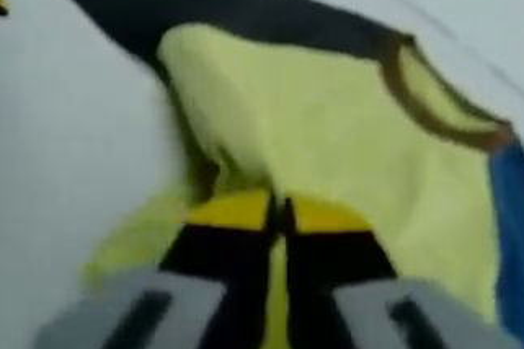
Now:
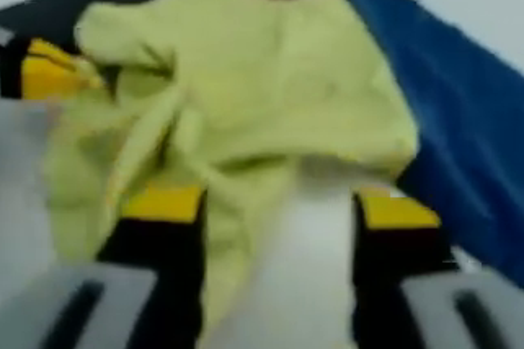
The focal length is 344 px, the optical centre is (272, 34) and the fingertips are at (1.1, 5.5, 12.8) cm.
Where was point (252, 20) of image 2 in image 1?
[387, 145]
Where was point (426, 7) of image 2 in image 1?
out of view
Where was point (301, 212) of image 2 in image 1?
out of view
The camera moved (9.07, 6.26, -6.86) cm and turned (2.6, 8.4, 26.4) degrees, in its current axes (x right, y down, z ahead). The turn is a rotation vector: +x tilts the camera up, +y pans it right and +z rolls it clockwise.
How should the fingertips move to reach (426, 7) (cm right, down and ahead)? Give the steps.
Same point in image 1: out of view, so can't triangulate
Estimated depth ≈ 27.5 cm
Right of the camera ≈ 13.3 cm
Down from the camera ≈ -2.4 cm
From the fingertips = (right, down, depth) - fingertips = (13.3, -2.4, 27.5) - (1.1, 5.5, 12.8) = (12.2, -7.9, 14.7) cm
Between the fingers? no
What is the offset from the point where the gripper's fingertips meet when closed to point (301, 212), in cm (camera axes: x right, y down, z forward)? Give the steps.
Same point in image 1: out of view, so can't triangulate
Estimated depth ≈ 16.2 cm
Right of the camera ≈ 1.5 cm
Down from the camera ≈ 9.3 cm
From the fingertips = (right, down, depth) - fingertips = (1.5, 9.3, 16.2) - (1.1, 5.5, 12.8) = (0.4, 3.8, 3.4) cm
Between the fingers? no
